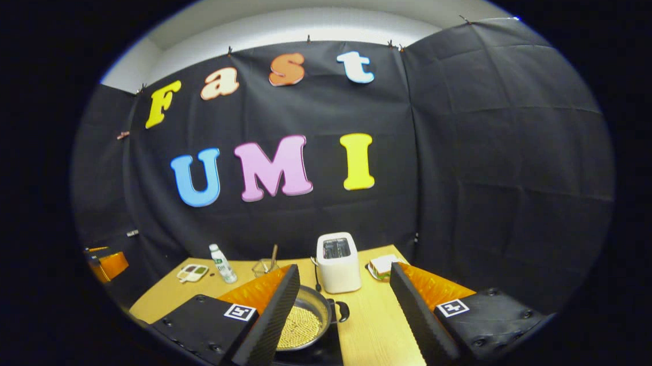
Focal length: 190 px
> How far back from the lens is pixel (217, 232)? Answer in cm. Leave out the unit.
83.9
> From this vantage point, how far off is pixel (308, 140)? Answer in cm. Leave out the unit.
87.6
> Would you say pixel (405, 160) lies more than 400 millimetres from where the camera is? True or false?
True.
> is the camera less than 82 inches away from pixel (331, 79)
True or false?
True.
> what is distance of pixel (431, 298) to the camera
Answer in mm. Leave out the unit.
71
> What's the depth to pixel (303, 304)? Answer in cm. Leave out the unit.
40.2
